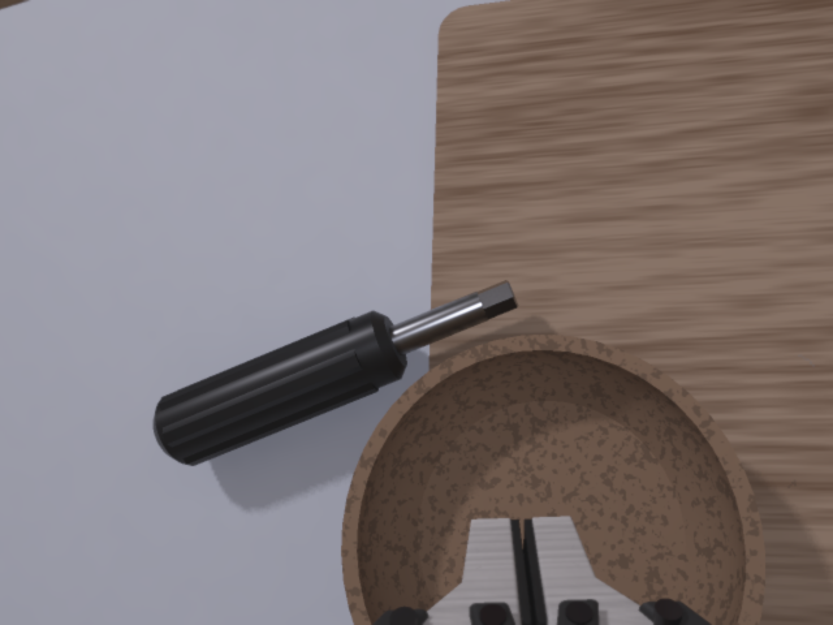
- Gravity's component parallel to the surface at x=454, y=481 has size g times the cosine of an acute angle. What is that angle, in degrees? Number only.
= 90
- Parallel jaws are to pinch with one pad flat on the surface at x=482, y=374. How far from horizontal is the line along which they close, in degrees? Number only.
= 20
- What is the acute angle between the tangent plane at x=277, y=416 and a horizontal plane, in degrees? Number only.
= 53
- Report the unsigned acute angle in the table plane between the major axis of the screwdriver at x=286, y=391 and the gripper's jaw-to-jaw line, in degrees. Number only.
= 18
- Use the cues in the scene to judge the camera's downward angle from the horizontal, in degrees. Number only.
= 68
